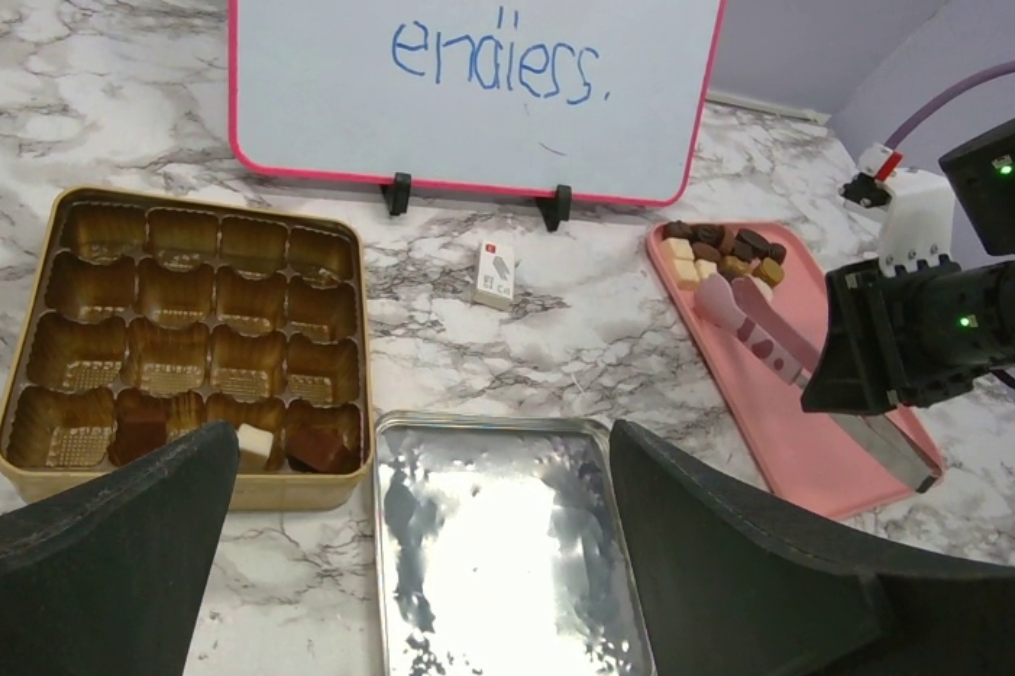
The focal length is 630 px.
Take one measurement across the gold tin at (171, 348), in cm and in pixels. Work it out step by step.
True span ~ 18.0 cm
Opposite edges: (20, 343), (367, 355)
Apparent span = sqrt((367 - 20)**2 + (355 - 343)**2) = 347 px
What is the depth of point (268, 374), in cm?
39.6
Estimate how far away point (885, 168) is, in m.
0.389
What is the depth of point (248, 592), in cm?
34.2
